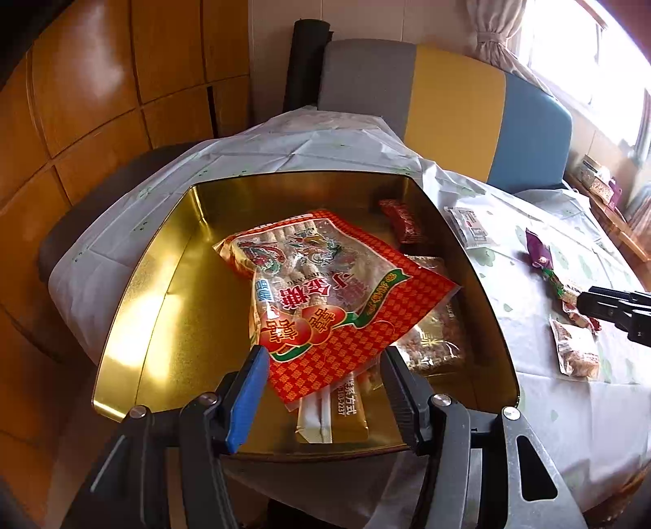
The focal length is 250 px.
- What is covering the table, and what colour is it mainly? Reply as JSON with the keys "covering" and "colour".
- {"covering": "tablecloth", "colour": "white"}
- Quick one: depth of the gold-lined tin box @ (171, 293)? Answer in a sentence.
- The camera is 216 mm from the gold-lined tin box @ (171, 293).
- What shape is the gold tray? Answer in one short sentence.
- The tray is many-sided, with straight edges and angled corners.
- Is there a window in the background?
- Yes, at the upper right.
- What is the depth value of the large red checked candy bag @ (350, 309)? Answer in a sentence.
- I'd estimate 179 mm.
